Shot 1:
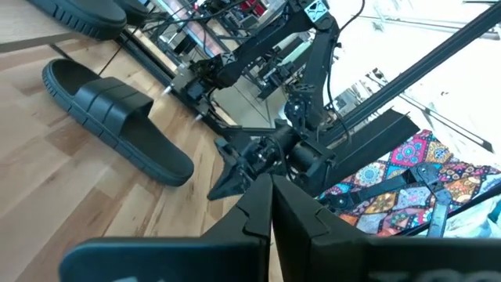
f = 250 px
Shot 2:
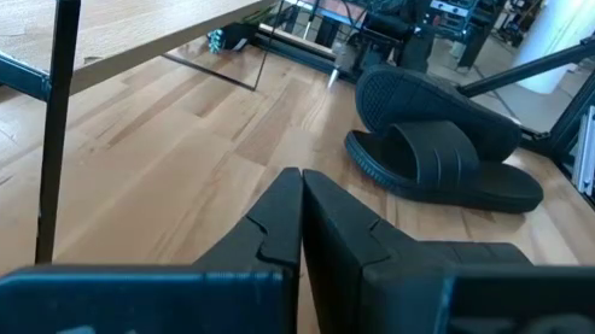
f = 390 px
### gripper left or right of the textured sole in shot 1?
right

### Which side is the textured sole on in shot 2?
right

